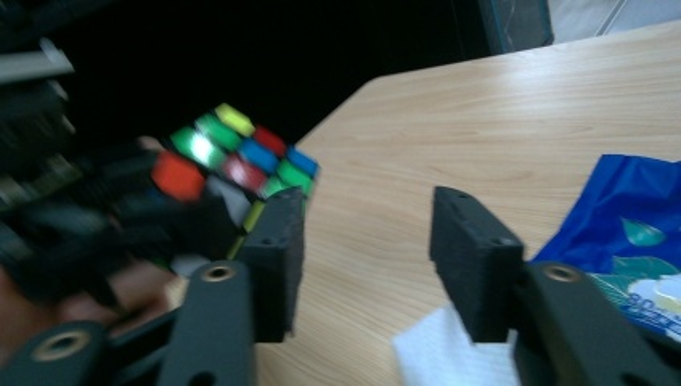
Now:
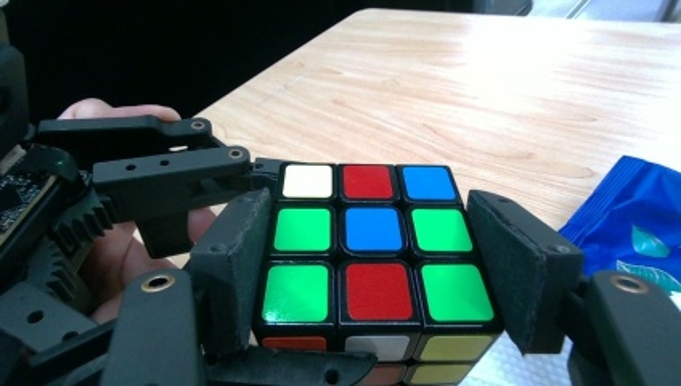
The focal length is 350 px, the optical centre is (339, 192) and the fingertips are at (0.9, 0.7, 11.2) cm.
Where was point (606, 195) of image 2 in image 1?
[592, 195]
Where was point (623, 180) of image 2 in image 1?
[606, 177]
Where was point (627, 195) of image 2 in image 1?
[608, 190]
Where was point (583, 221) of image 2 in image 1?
[572, 223]
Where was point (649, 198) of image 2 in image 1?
[631, 189]
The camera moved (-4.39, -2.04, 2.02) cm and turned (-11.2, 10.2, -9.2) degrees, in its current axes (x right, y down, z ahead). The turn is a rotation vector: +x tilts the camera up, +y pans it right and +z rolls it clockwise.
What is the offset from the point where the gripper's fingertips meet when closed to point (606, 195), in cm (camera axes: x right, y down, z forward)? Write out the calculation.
In image 1: (592, 195)
Lens distortion: small
Corrected for the turn = (592, 195) rotated by (11.2, -10.2, 9.2) degrees = (510, 161)
Shift in x = 510 − 606 = -96 px
Pixels from centre = 510 − 339 = 171 px
Depth = (focal length × move right − pixels from centre × move ahead) / shift = (350 × (-4.39) − 171 × 2.02) / (-96) = (-1536.5 − 345.42) / (-96) = -1881.92 / (-96) = 19.6 cm
Right of the camera ≈ 15.1 cm
Down from the camera ≈ 0.2 cm
From the fingertips = (right, down, depth) − fingertips = (15.1, 0.2, 19.6) − (0.9, 0.7, 11.2) = (14.2, -0.5, 8.4) cm
Would the fingertips close on that exact spot? no
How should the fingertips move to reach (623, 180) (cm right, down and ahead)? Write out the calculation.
In image 1: (606, 177)
Lens distortion: small
Corrected for the turn = (606, 177) rotated by (11.2, -10.2, 9.2) degrees = (526, 147)
Shift in x = 526 − 623 = -97 px
Pixels from centre = 526 − 339 = 187 px
Depth = (focal length × move right − pixels from centre × move ahead) / shift = (350 × (-4.39) − 187 × 2.02) / (-97) = (-1536.5 − 377.74) / (-97) = -1914.24 / (-97) = 19.7 cm
Right of the camera ≈ 16.2 cm
Down from the camera ≈ -0.7 cm
From the fingertips = (right, down, depth) − fingertips = (16.2, -0.7, 19.7) − (0.9, 0.7, 11.2) = (15.3, -1.4, 8.5) cm
Would the fingertips close on that exact spot? no
